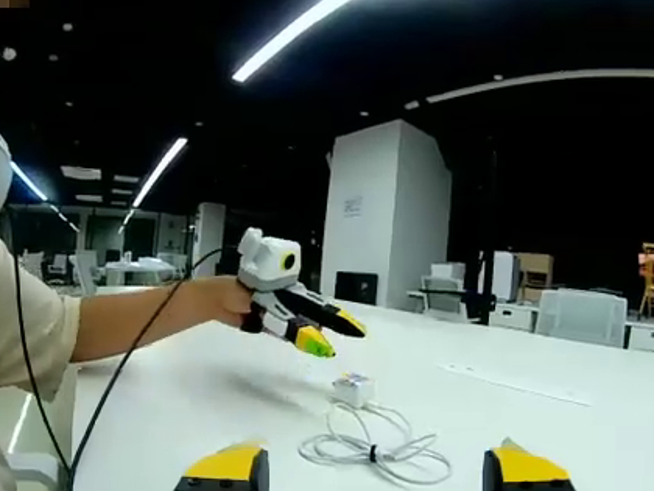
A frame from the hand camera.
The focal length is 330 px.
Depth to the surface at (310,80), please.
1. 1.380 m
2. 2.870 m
2
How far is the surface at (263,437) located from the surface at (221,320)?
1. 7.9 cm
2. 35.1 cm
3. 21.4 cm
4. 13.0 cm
3
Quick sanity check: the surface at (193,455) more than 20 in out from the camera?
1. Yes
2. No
2
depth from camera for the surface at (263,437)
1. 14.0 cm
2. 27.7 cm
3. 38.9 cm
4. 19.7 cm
2
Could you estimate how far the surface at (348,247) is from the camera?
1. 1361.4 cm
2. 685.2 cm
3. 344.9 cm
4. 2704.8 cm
3
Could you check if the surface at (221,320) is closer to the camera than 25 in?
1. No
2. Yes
2
